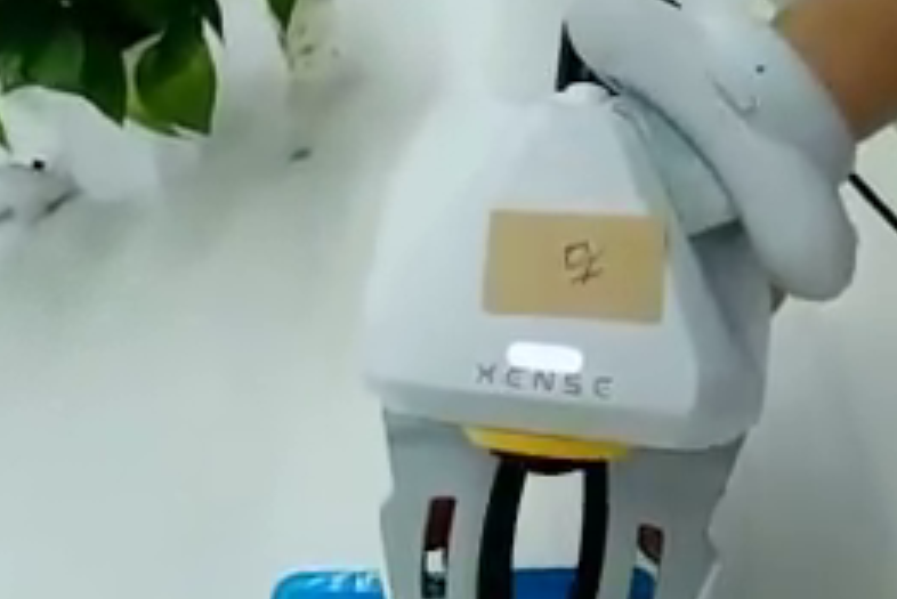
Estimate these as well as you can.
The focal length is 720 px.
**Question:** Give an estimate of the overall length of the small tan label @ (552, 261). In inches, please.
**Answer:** 1.0 inches.

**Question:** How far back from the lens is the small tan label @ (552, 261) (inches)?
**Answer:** 4.0 inches.

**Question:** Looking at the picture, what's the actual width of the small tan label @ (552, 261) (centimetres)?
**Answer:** 1.5 centimetres.

